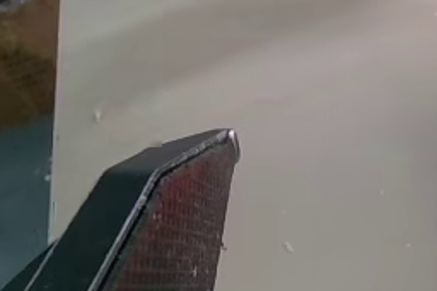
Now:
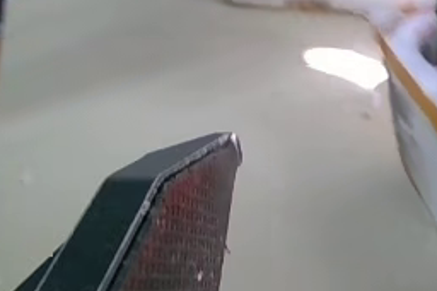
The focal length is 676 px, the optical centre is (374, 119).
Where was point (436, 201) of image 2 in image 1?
out of view
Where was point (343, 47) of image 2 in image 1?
out of view
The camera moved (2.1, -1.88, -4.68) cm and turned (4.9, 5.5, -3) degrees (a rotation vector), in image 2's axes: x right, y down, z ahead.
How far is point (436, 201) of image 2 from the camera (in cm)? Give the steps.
Same point in image 1: out of view, so can't triangulate
Estimated depth ≈ 36.3 cm
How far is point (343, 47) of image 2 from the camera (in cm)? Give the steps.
Same point in image 1: out of view, so can't triangulate
Estimated depth ≈ 56.5 cm
